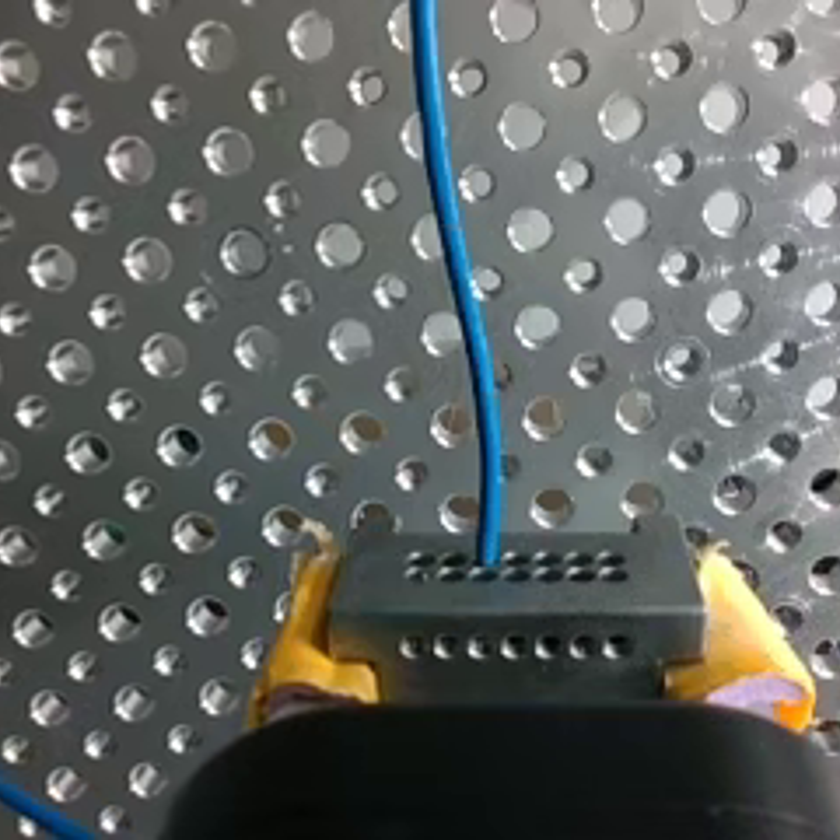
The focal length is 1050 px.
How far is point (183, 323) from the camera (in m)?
0.223
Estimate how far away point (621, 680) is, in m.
0.113
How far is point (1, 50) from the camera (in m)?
0.210
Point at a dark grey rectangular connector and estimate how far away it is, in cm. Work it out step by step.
Position in the image: (561, 624)
Opposite edges: (329, 624), (700, 606)
Size in pixels = sqrt((700 - 329)**2 + (624 - 606)**2) = 371 px
Real size ~ 4.0 cm
Depth = focal length * real size / size in pixels = 1050 * 4.0 / 371 = 11.3 cm
